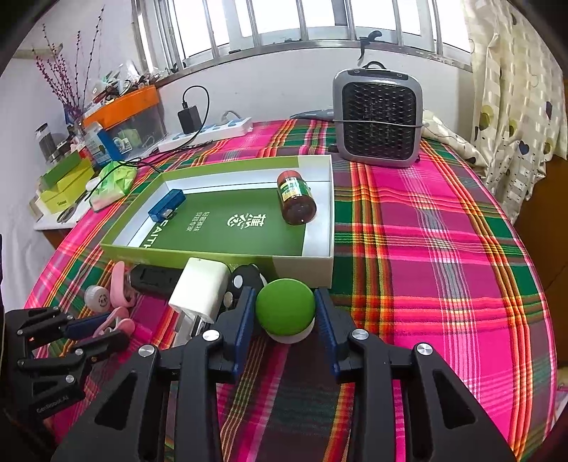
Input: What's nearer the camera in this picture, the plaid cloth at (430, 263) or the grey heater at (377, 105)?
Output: The plaid cloth.
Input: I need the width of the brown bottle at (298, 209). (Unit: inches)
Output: 1.1 inches.
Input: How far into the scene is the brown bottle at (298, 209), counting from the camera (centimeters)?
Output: 18.8 centimeters.
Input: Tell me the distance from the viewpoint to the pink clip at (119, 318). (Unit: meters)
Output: 0.140 meters.
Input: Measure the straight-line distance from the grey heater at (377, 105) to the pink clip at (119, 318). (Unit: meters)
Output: 0.348 meters.
